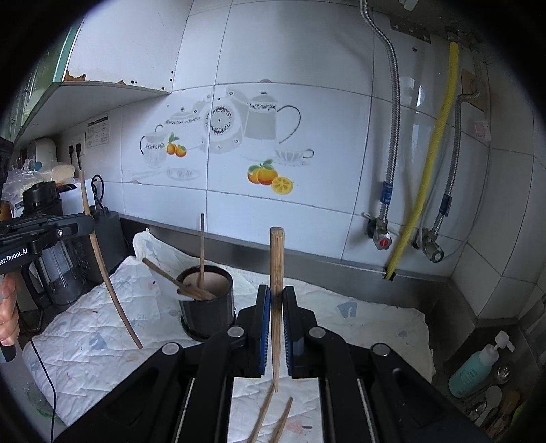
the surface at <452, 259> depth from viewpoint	16 inches
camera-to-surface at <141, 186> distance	20 inches
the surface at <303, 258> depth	18 inches
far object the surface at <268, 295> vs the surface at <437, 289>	the surface at <437, 289>
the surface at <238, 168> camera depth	17 inches
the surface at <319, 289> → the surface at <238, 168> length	13 inches
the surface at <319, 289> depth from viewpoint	18 inches
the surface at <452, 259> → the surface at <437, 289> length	3 inches
